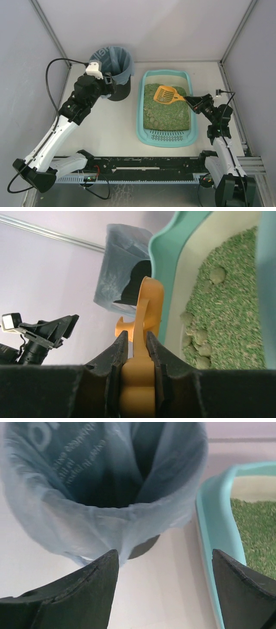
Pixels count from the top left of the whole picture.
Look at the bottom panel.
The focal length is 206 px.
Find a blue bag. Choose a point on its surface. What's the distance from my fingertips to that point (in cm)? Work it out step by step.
Where the fingertips would meet: pixel (164, 555), depth: about 14.9 cm
Blue bag: pixel (103, 470), depth: about 38.9 cm
Forward = object depth - fingertip depth = 38.9 - 14.9 = 24.0 cm
Right of the fingertips: about -12.1 cm
Down from the fingertips: about -13.0 cm
Distance = sqrt(forward^2 + right^2 + down^2) = sqrt(24.0^2 + (-12.1)^2 + (-13.0)^2) = 29.9 cm
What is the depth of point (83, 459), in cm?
35.4
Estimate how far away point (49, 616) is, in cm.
6.3
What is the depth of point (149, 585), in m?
0.45
